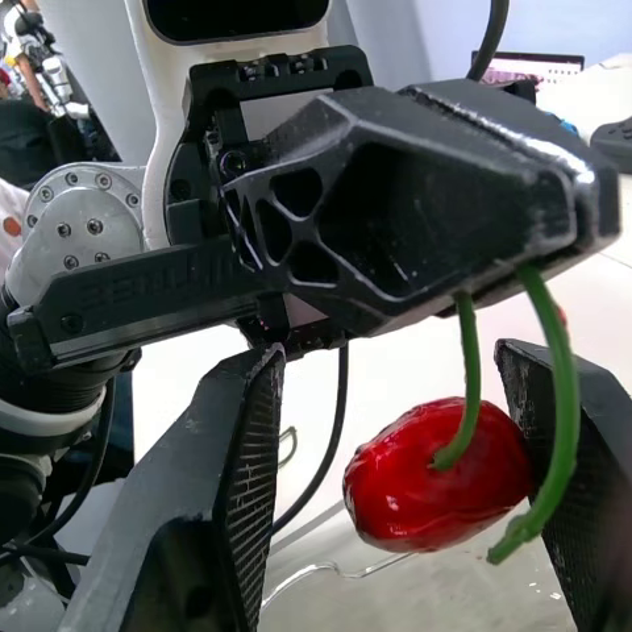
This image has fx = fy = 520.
**Question:** Any idea how wide the red cherry @ (x=431, y=475) is in centimeters?
**Answer:** Approx. 2.0 cm.

**Question:** What's the depth of the green stem @ (x=472, y=370) in this frame in centimeters?
**Answer:** Approx. 7.5 cm.

**Question:** What's your best estimate of how long the red cherry @ (x=431, y=475) is in centimeters?
**Answer:** Approx. 3.0 cm.

**Question:** Compute the depth of the red cherry @ (x=431, y=475) in camera coordinates. In centimeters, please.
**Answer:** Approx. 7.6 cm.

